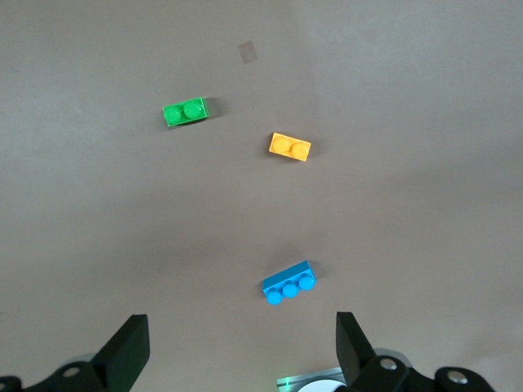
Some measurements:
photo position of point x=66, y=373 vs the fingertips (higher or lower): Lower
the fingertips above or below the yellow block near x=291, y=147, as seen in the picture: Below
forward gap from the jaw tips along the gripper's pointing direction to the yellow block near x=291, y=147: 35.4cm
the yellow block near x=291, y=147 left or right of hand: Right
